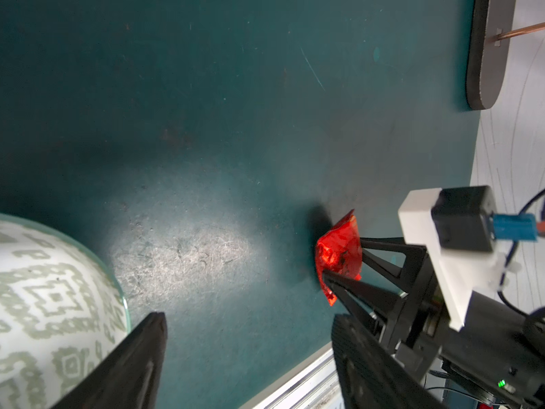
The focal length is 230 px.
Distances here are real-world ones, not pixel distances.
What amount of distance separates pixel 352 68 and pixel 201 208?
0.21 meters

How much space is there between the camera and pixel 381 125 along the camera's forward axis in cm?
29.7

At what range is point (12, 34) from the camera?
0.320 ft

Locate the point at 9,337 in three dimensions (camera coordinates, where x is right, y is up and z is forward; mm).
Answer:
(-138, -66, 108)

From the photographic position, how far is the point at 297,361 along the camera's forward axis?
0.28 meters

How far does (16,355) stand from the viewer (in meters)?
0.11

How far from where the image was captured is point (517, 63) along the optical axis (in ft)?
1.57

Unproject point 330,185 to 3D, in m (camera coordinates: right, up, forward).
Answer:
(0.062, 0.020, 0.260)

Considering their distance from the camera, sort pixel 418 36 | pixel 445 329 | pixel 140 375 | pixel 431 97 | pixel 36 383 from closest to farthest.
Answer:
pixel 140 375, pixel 36 383, pixel 445 329, pixel 418 36, pixel 431 97

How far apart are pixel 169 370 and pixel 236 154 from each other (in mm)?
173

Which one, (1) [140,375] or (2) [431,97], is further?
(2) [431,97]

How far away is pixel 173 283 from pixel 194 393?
0.341 ft

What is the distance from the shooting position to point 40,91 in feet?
0.35

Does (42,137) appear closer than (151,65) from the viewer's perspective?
Yes

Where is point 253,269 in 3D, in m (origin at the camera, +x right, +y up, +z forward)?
(-0.019, -0.056, 0.215)

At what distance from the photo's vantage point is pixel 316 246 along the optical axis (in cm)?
25.3

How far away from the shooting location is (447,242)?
0.17 metres

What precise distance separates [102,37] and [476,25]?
53.1 cm

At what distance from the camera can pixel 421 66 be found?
1.079ft

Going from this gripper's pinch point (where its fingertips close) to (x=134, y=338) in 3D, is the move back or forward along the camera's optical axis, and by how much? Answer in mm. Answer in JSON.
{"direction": "back", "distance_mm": 23}

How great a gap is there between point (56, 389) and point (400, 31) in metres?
0.43

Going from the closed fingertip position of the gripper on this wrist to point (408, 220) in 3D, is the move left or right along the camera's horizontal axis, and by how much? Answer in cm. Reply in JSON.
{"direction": "right", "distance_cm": 10.5}

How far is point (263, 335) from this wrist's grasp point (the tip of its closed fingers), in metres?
0.16

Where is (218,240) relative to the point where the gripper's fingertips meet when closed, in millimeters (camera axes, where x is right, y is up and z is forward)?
(-36, 20, 91)

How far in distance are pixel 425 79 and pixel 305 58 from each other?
231 mm

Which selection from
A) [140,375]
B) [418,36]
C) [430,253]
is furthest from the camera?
[418,36]

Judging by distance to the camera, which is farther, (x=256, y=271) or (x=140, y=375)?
(x=256, y=271)
